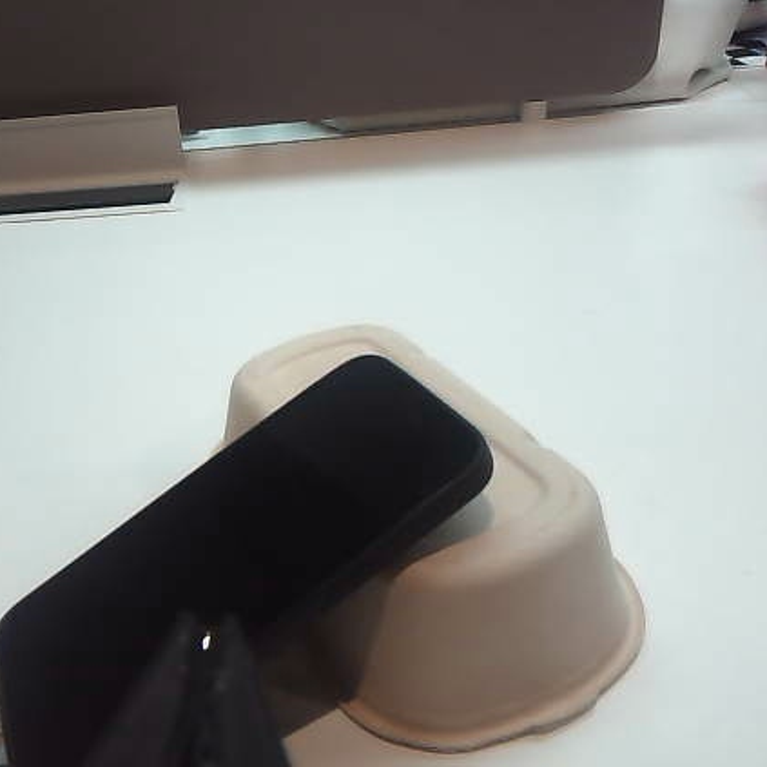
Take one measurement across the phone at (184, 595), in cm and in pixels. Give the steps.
Physical size: about 16.6 cm
Endpoints: (3, 732), (443, 403)
Size in the image = sqrt((443 - 3)^2 + (732 - 403)^2) = 549 px
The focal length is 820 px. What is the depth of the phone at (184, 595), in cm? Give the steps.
Distance from the camera = focal length * physical size / size in the image = 820 * 16.6 / 549 = 24.8 cm
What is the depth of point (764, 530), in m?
0.314
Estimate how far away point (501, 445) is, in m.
0.290
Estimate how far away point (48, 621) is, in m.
0.265
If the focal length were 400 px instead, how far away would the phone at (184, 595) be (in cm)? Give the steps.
Distance from the camera = focal length * physical size / size in the image = 400 * 16.6 / 549 = 12.1 cm
